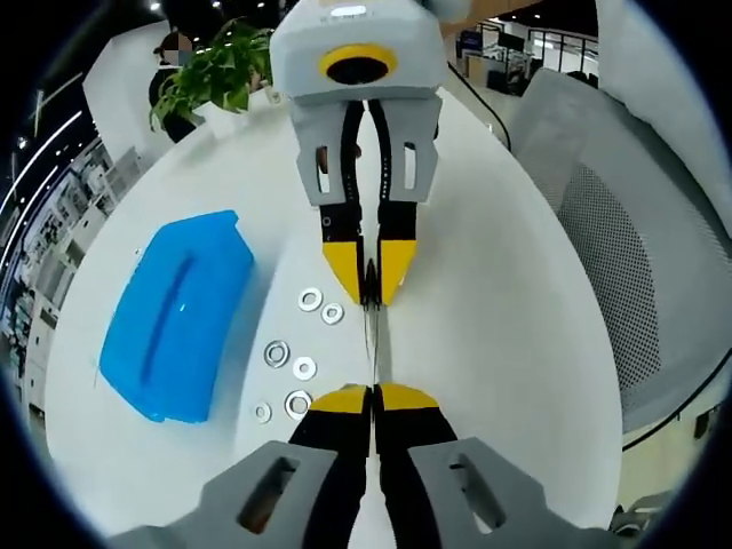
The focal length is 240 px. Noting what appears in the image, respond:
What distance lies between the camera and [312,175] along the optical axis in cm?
12.5

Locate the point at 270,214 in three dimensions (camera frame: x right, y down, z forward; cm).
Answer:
(-11.0, -6.8, 24.4)

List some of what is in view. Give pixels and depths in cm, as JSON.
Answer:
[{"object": "container", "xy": [173, 315], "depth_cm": 17.7}, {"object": "tweezers", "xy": [372, 332], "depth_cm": 15.6}]

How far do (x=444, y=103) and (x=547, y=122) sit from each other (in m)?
0.286

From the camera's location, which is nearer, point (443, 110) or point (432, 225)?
point (432, 225)

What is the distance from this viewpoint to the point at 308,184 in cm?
12.8

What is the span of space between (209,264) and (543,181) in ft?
1.397

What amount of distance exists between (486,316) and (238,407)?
7.18 inches

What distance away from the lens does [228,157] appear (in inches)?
15.41

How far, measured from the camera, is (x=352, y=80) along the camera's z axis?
70mm

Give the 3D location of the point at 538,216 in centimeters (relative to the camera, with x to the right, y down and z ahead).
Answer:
(17.1, -6.1, 20.0)

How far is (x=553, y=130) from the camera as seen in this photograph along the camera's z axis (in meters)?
0.225

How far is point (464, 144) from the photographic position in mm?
296

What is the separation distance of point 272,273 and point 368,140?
25.6 cm

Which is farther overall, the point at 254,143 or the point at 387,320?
the point at 254,143

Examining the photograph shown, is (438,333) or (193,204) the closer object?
(438,333)

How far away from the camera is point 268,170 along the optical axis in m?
0.310

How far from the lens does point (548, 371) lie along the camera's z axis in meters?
0.121
